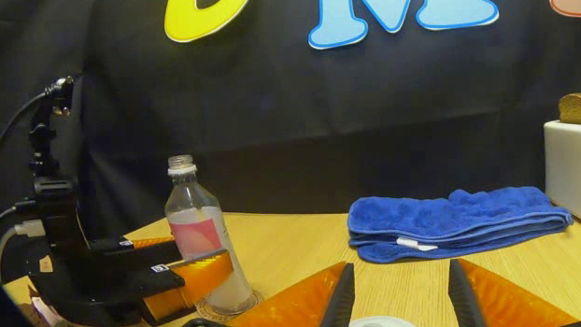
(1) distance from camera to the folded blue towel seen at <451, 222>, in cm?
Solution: Close to 38 centimeters.
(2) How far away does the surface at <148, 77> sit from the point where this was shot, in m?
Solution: Estimated at 0.75 meters.
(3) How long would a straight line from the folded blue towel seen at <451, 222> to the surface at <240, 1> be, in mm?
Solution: Around 669 millimeters, point to point.
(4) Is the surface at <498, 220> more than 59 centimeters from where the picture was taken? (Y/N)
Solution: N
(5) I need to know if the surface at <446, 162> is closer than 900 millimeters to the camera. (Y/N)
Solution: Y
